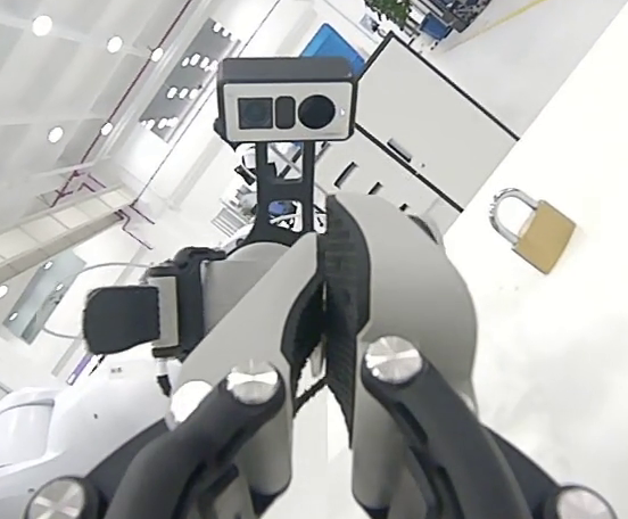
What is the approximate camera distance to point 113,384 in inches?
17.83

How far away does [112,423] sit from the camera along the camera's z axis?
1.396ft

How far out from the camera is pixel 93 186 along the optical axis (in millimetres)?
7068

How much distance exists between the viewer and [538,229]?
40.9 centimetres

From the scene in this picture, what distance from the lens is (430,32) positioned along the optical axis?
21.128 feet

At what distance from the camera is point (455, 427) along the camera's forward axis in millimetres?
84

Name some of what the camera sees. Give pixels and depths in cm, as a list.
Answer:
- padlock (538,231): 40.9 cm

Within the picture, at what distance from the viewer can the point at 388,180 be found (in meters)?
2.149
